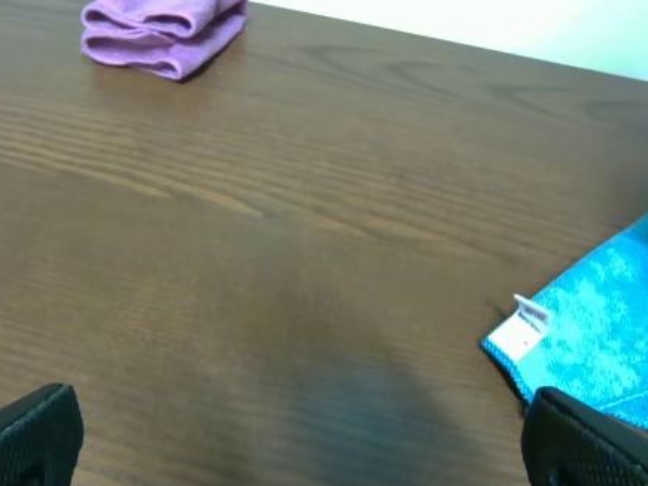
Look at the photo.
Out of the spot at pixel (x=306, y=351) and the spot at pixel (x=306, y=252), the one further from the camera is the spot at pixel (x=306, y=252).
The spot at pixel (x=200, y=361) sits 24.2 cm from the camera.
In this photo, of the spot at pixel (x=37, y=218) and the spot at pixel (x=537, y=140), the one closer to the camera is the spot at pixel (x=37, y=218).
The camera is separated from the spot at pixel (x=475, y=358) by 27.4 cm.
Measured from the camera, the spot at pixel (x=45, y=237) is 27.6 cm away.
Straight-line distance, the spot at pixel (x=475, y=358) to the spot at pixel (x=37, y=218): 27.1 cm.
